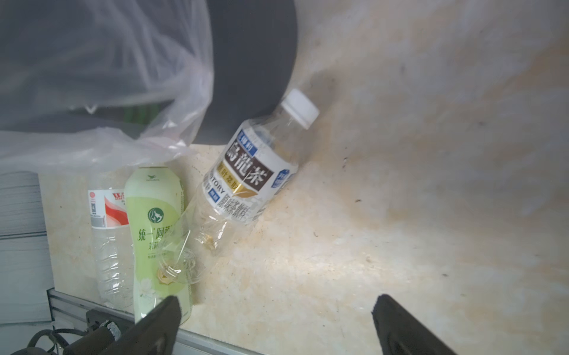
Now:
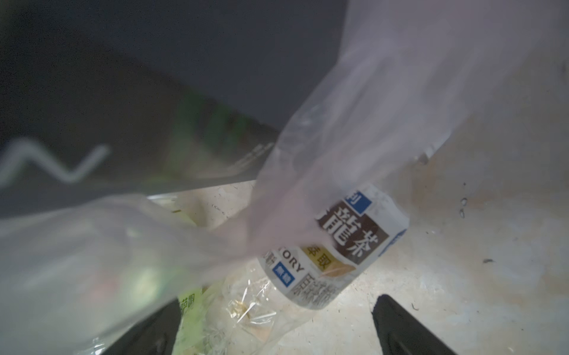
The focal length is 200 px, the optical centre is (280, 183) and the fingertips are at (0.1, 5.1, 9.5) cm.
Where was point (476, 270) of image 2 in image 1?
[351, 207]
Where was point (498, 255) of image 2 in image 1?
[364, 196]
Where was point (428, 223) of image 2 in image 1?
[324, 175]
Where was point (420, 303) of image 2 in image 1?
[318, 231]
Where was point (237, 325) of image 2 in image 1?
[202, 246]
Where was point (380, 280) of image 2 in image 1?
[296, 216]
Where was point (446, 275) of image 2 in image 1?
[334, 211]
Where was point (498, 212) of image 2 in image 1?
[365, 167]
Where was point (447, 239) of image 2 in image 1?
[335, 186]
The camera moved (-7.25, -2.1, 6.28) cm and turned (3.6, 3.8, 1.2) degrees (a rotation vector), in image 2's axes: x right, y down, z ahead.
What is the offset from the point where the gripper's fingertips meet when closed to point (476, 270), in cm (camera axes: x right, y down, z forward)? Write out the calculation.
In image 1: (351, 207)
Lens distortion: small
Corrected for the turn = (351, 207) rotated by (-3.6, -3.8, -1.2) degrees = (338, 218)
Disparity in x = 338 - 476 = -138 px
Pixels from centre = 338 - 280 = 58 px
Depth = (focal length · move right - pixels from centre · move ahead) / disparity = (200 · (-7.25) - 58 · 6.28) / (-138) = (-1450 - 364.24) / (-138) = -1814.24 / (-138) = 13.1 cm
Right of the camera ≈ 12.9 cm
Down from the camera ≈ 5.3 cm
From the fingertips = (right, down, depth) - fingertips = (12.9, 5.3, 13.1) - (0.1, 5.1, 9.5) = (12.8, 0.2, 3.6) cm
Is that point where the fingertips would close? no
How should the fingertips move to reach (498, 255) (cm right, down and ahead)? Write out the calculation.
In image 1: (364, 196)
Lens distortion: small
Corrected for the turn = (364, 196) rotated by (-3.6, -3.8, -1.2) degrees = (350, 207)
Disparity in x = 350 - 498 = -148 px
Pixels from centre = 350 - 280 = 70 px
Depth = (focal length · move right - pixels from centre · move ahead) / disparity = (200 · (-7.25) - 70 · 6.28) / (-148) = (-1450 - 439.6) / (-148) = -1889.6 / (-148) = 12.8 cm
Right of the camera ≈ 14.0 cm
Down from the camera ≈ 4.3 cm
From the fingertips = (right, down, depth) - fingertips = (14.0, 4.3, 12.8) - (0.1, 5.1, 9.5) = (13.9, -0.8, 3.3) cm
Is that point where the fingertips would close? no
